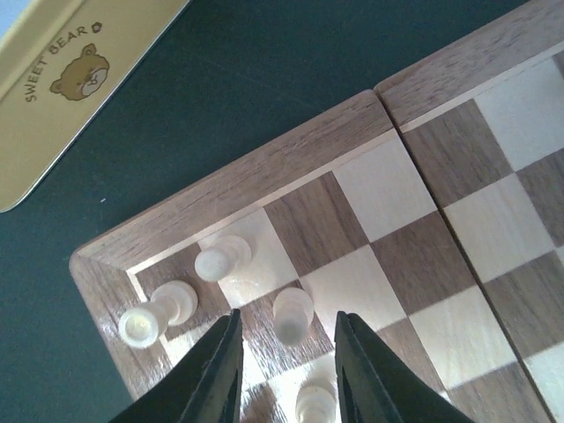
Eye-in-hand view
Question: In the eye-in-hand camera, how far vertically is the chessboard near [408, 228] from the gripper's approach line? Report lengths in inches. Leave out the unit. Count down as positive.
Answer: -0.4

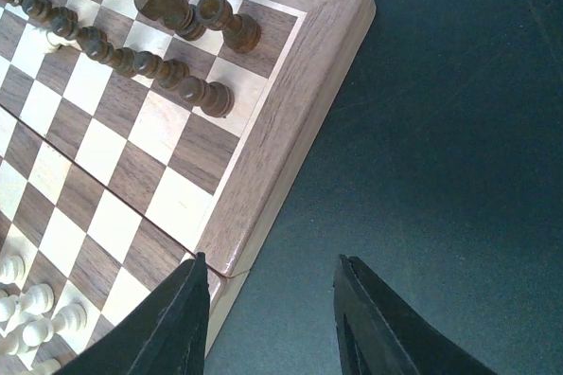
Question: In the eye-in-hand camera, how far vertically is the pale pawn near [35, 301] from the gripper's approach line? Report lengths in inches. Leave out the unit. Count down as positive.
Answer: 3.7

